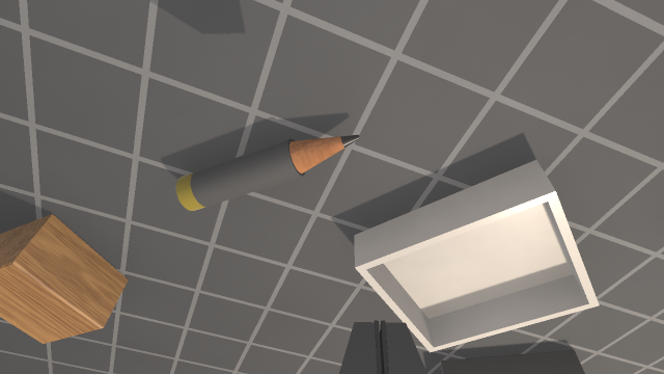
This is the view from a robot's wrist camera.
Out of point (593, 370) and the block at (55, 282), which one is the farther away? point (593, 370)
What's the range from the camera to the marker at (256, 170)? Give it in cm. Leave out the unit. 19.1
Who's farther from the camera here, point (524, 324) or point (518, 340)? point (518, 340)
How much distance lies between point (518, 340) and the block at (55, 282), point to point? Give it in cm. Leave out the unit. 30.4
